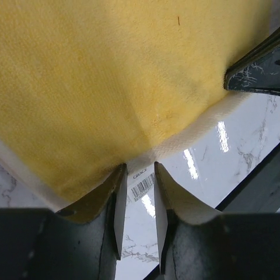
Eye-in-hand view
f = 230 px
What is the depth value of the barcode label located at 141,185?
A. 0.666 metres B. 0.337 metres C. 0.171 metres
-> C.
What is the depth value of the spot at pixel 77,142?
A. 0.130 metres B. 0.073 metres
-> A.
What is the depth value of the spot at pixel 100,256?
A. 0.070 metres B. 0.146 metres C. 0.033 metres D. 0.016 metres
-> A.
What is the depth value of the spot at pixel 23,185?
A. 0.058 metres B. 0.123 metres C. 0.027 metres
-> B.
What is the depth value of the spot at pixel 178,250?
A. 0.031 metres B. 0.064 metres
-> B.
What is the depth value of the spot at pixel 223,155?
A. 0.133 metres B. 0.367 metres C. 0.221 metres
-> C.
